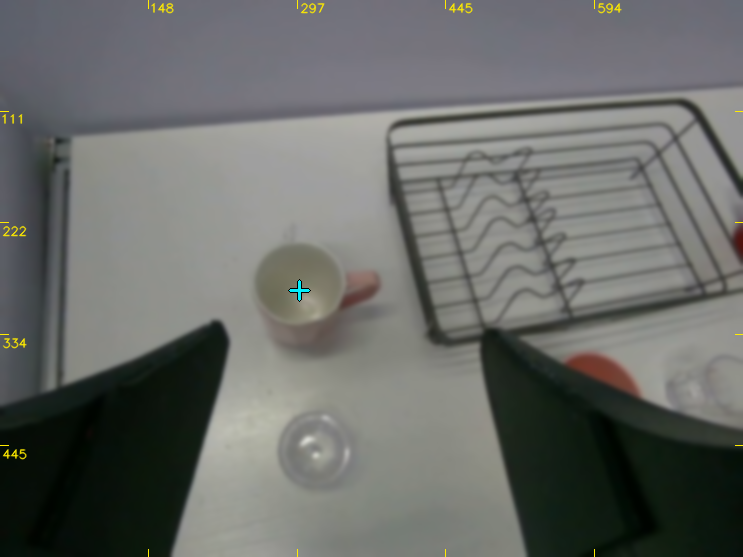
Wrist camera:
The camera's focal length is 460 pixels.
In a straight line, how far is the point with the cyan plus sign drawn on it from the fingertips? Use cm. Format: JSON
{"answer_cm": 34.0}
